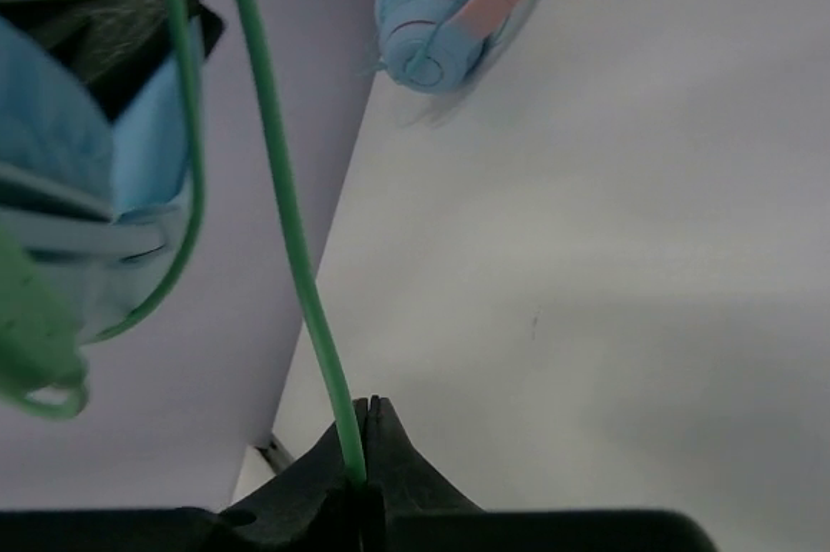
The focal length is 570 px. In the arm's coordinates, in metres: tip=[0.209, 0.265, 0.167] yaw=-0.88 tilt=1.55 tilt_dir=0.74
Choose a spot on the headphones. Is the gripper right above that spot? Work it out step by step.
Headphones: at (434, 35)
Going straight down, the gripper lands at: (718, 507)
Offset right in the image: about -0.041 m
Offset up in the image: about 0.366 m
Image right, in the arm's axes = (cos(yaw), sin(yaw)) = (cos(-0.88), sin(-0.88)) = (0.637, -0.771)
Image up, in the arm's axes = (-sin(yaw), cos(yaw)) = (0.771, 0.637)
Move = offset right * image right + offset up * image up = -0.041 * (0.637, -0.771) + 0.366 * (0.771, 0.637) = (0.256, 0.265) m
Target = tip + move = (0.209, 0.265) + (0.256, 0.265) = (0.465, 0.530) m
Distance to move = sqrt(0.256^2 + 0.265^2) = 0.368 m
Lined up (within 0.02 m)? 0.368 >= 0.02, so no
